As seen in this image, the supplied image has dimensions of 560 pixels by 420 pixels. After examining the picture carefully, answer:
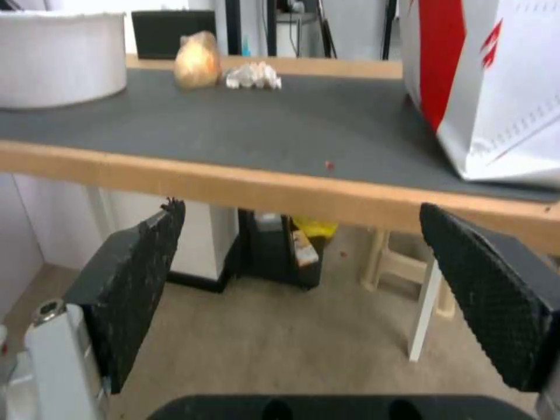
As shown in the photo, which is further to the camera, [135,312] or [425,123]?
[425,123]

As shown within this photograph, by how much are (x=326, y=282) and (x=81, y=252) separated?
117.9cm

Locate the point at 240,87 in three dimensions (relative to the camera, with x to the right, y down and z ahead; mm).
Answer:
(-73, -161, 504)

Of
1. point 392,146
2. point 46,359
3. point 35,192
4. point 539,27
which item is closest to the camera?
point 46,359

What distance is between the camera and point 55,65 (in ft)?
1.27

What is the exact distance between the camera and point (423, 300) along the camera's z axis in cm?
96.6

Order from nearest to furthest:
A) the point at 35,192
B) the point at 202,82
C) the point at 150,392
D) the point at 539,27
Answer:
the point at 539,27
the point at 202,82
the point at 150,392
the point at 35,192

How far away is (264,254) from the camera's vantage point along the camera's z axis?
4.511ft

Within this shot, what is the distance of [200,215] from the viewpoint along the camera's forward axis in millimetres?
1183

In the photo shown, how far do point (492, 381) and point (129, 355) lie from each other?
4.305 ft

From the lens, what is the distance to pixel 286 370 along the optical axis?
105.0 cm

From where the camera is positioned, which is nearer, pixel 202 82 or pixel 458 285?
pixel 458 285

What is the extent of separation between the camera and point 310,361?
1.07 m

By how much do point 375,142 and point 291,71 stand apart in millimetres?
392

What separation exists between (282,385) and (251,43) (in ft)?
3.95

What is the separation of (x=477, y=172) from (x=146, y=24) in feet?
2.95

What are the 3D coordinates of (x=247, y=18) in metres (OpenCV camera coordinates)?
(-0.162, -0.688, 1.362)

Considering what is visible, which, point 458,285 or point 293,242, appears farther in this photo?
point 293,242

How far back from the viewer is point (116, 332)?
3.11 inches

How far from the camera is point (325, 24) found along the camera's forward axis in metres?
2.46

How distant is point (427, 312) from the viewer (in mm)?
974

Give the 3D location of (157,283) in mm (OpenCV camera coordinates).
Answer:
(-45, 20, 102)
